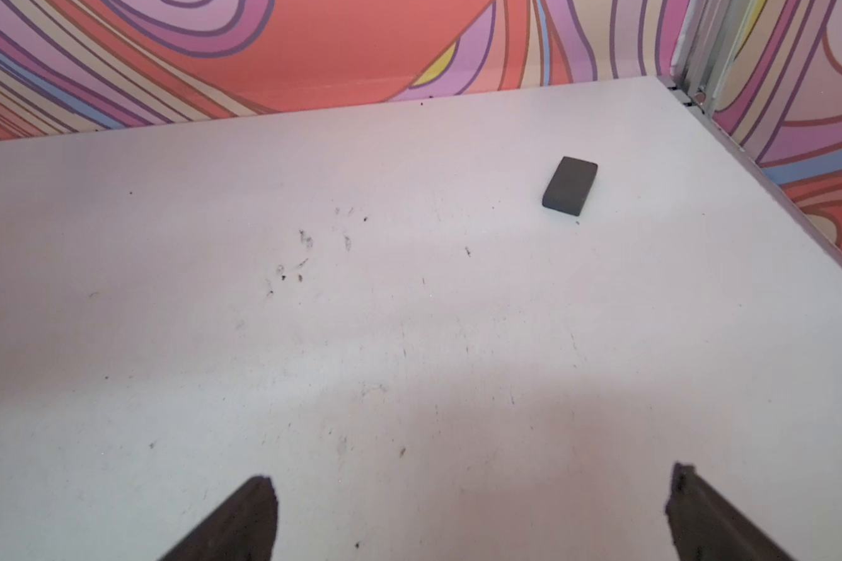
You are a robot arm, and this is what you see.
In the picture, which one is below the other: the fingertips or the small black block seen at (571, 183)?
the fingertips

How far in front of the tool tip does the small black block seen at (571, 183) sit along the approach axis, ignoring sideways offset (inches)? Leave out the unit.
8.2

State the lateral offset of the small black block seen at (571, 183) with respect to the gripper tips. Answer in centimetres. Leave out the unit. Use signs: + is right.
7.4

